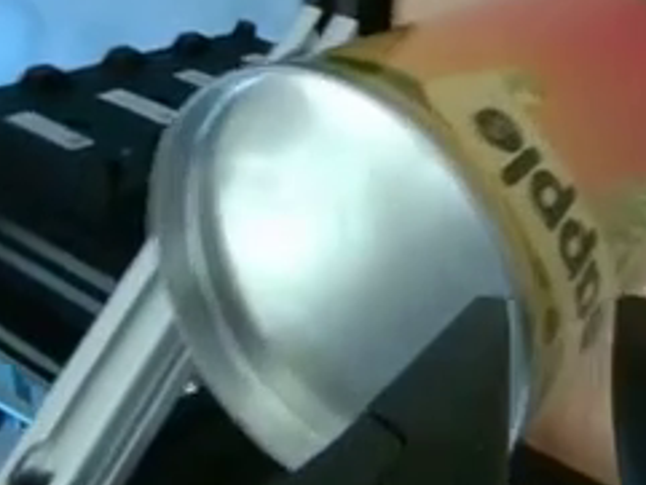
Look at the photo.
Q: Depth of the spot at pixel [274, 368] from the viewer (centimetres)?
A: 14.1 cm
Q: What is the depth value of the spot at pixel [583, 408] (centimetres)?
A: 22.7 cm
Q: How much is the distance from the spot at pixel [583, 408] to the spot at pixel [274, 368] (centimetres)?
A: 11.8 cm
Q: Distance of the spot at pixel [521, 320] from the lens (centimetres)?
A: 10.2 cm
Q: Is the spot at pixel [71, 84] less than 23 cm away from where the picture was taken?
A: no
